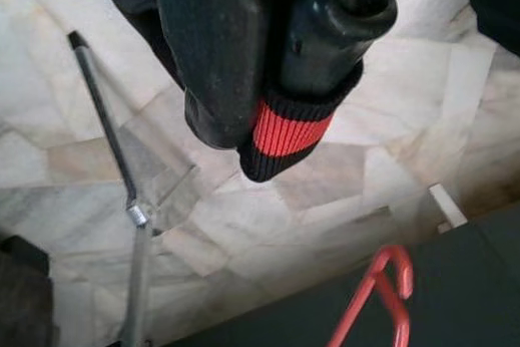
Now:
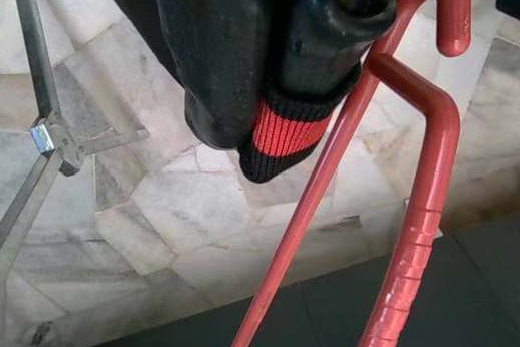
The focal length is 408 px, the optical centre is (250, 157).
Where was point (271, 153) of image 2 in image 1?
on the gripper
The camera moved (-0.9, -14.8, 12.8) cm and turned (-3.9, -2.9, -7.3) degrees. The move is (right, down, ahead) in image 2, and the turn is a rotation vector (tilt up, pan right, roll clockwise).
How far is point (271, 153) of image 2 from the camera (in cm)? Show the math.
Same point in image 1: it moves with the camera, so can't triangulate
Estimated depth ≈ 8.2 cm
